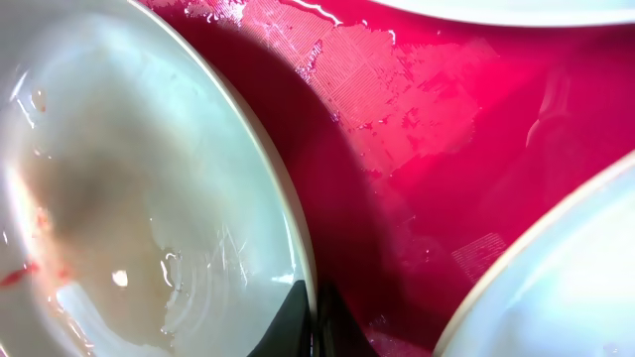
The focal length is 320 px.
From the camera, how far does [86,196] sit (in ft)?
0.445

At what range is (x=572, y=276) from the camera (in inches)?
2.49

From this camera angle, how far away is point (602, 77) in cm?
6.1

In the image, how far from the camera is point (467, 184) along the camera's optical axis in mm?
75

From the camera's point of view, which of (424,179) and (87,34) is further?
(87,34)

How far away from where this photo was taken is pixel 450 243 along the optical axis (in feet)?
0.261

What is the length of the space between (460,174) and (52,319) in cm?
18.9

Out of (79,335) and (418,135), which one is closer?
(418,135)

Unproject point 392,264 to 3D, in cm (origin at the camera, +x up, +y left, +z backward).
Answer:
(-2.4, -2.1, -8.7)

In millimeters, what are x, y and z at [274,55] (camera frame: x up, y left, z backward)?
(34, 11, -90)

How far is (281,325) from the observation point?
66 millimetres

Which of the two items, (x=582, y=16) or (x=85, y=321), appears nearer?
(x=582, y=16)

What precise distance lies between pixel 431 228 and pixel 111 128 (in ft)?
0.392

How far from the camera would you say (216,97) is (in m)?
0.099

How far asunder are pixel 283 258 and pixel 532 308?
0.214 feet

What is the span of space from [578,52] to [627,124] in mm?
17

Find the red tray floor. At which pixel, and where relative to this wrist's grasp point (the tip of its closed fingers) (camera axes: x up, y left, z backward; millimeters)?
(397, 90), offset (56, -20, 17)

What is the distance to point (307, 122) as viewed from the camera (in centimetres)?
9.0
